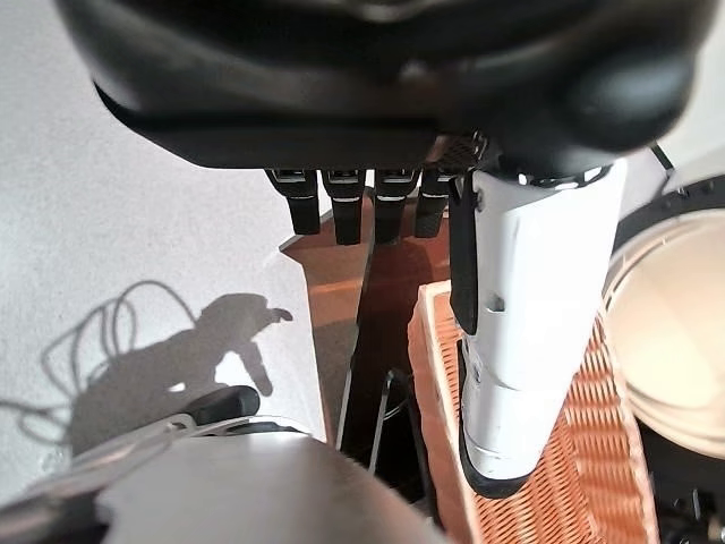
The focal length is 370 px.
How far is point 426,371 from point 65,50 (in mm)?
824

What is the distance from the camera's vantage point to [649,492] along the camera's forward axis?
1.176 ft

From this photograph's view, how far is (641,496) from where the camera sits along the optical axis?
35.6 cm

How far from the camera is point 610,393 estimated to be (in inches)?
15.48

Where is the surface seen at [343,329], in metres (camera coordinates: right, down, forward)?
(-0.052, 0.124, 0.721)

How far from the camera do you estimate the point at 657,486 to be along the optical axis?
38.5 centimetres

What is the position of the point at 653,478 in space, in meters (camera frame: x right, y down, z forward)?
(0.304, 0.228, 0.391)

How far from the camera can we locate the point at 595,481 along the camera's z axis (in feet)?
1.297

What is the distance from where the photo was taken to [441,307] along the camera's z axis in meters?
0.285

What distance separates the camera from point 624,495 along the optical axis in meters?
0.368

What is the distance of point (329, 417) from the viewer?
66.1 cm
